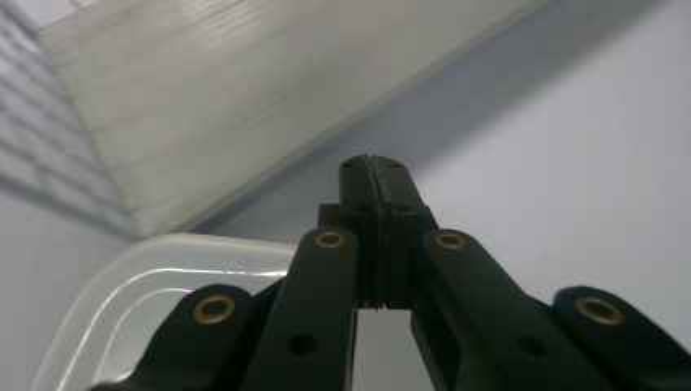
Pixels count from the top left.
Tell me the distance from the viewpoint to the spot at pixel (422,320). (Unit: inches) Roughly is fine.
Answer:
3 inches
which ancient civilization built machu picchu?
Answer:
the inca built machu picchu.
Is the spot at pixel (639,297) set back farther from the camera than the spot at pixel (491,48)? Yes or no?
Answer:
no
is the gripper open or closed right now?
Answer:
it's closed, with the two fingertips pressed together.
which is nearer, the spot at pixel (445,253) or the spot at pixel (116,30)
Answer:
the spot at pixel (445,253)
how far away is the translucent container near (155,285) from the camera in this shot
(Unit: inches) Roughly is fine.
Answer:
6 inches
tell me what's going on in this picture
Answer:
a black gripper with brass-coloured rings at its joints reaches over a plain pale surface. there's a see-through plastic container with a rounded corner at the lower left, and a pale, flat, faintly streaked panel across the upper left. a grid-like pattern shows at the far left edge.
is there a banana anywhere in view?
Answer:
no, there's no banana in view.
